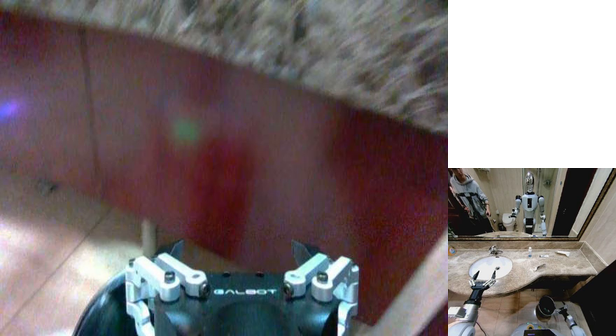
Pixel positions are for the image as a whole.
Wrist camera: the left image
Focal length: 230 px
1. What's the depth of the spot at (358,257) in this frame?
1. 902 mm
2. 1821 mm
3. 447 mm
3
